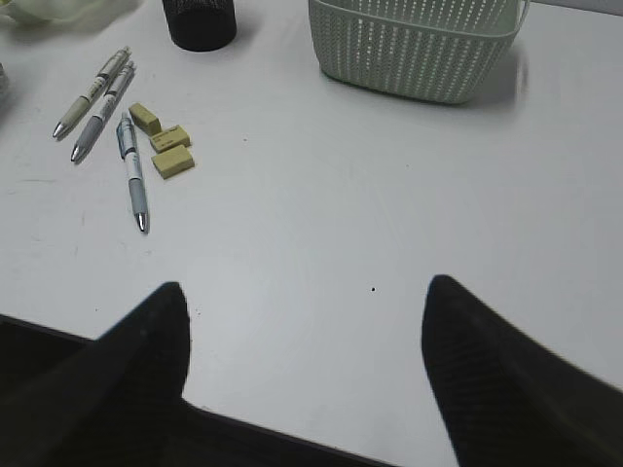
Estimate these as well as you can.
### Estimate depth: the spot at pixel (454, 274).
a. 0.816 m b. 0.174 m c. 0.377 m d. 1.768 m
c.

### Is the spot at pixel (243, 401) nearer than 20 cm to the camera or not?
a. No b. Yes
a.

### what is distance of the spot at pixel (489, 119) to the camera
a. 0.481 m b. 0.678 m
a.

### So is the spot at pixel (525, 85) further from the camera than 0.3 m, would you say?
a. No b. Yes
b.

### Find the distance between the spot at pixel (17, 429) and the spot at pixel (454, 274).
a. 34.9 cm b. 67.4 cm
a.

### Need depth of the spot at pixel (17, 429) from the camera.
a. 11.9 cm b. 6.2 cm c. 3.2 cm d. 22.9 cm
b.

